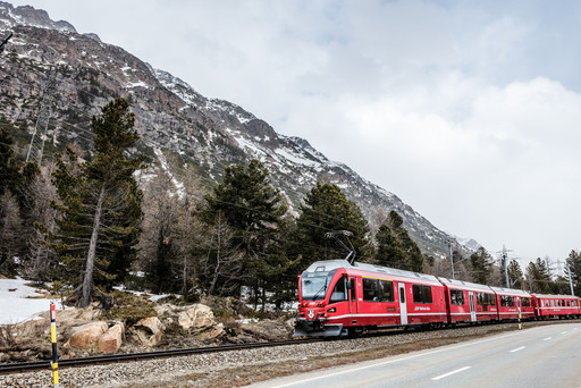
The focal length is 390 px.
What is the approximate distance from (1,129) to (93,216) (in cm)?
2262

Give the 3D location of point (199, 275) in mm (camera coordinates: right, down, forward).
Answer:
(-7798, 6965, 33641)

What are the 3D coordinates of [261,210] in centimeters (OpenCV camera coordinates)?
(-252, 146, 3436)

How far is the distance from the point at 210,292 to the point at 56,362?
83.9ft

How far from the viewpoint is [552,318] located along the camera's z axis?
164 ft

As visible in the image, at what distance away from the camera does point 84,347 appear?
1621 centimetres

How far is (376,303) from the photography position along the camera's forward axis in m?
21.0

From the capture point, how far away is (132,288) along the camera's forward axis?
39221 millimetres

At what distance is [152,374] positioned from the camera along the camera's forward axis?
9.90m

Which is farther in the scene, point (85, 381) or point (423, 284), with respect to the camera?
point (423, 284)

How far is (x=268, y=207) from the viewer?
115 ft

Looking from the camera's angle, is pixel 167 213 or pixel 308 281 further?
pixel 167 213

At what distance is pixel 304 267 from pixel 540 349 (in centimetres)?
2563

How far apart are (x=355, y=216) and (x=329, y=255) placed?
19.1 ft

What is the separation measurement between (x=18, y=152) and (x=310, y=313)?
8313cm

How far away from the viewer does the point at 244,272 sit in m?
34.8

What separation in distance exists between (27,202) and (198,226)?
64.3 feet

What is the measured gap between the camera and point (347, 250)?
3843 centimetres

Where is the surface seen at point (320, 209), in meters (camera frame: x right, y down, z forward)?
(3.02, 1.55, 38.98)

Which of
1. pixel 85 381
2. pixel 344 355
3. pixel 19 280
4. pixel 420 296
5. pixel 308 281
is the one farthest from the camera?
pixel 19 280

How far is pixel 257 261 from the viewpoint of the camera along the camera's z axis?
1268 inches

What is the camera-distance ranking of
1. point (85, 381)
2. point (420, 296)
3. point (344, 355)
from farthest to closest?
point (420, 296)
point (344, 355)
point (85, 381)

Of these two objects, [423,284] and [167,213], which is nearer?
[423,284]
